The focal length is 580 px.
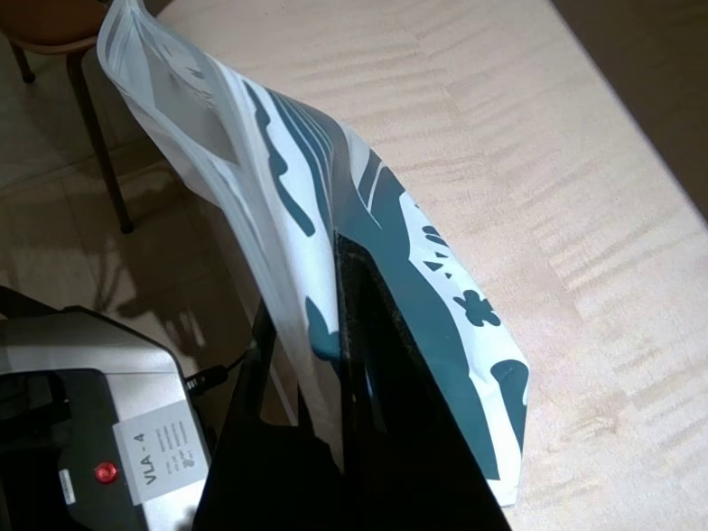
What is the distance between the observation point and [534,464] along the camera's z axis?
0.838 feet

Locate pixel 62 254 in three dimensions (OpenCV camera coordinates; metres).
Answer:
(-0.536, -0.022, 1.013)

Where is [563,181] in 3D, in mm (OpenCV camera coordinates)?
(101, -41, 305)

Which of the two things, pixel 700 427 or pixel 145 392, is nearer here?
pixel 700 427

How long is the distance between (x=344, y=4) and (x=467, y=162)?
11.3cm

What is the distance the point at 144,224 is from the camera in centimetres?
104.7

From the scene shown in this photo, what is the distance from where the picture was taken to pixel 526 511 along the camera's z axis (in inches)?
9.79

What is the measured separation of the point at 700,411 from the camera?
27.4 centimetres

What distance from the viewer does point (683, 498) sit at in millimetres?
259

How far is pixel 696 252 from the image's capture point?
0.986 ft

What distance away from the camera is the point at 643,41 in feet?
1.12

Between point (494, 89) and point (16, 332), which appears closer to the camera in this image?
point (494, 89)

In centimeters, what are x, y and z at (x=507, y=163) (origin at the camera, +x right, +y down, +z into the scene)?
(7.5, -5.1, 30.4)

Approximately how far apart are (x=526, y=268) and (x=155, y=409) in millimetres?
561

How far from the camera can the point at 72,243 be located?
102.1 cm

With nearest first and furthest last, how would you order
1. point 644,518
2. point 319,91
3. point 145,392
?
1. point 644,518
2. point 319,91
3. point 145,392

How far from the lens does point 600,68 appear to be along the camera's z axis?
331 millimetres

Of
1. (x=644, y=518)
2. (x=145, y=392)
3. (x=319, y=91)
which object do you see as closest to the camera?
(x=644, y=518)

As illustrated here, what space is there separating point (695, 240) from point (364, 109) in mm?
171

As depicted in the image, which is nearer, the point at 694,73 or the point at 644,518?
the point at 644,518

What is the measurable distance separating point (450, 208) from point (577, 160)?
0.07m

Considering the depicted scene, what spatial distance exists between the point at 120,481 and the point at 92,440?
6.4 cm

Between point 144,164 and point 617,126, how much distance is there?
943 millimetres
